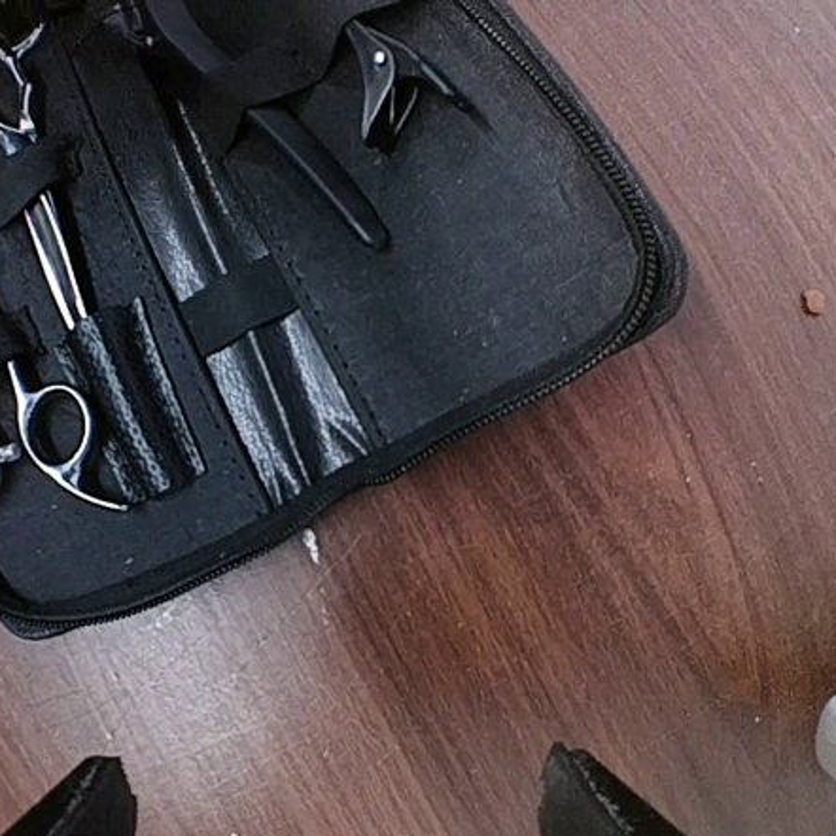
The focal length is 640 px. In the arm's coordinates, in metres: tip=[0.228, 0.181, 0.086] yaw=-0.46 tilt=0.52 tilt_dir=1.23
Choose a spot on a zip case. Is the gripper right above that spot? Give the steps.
Zip case: pixel (350, 226)
Where the gripper would land: (355, 677)
Offset right in the picture ≈ 0.002 m
Offset up in the picture ≈ 0.115 m
Picture right, in the arm's axes = (cos(yaw), sin(yaw)) = (cos(-0.46), sin(-0.46)) = (0.896, -0.444)
Picture up, in the arm's axes = (-sin(yaw), cos(yaw)) = (0.444, 0.896)
Move = offset right × picture right + offset up × picture up = 0.002 × (0.896, -0.444) + 0.115 × (0.444, 0.896) = (0.053, 0.102) m
Target = tip + move = (0.228, 0.181) + (0.053, 0.102) = (0.281, 0.283) m
Distance to move = √(0.053² + 0.102²) = 0.115 m
Lined up (within 0.02 m)? 0.115 ≥ 0.02, so no
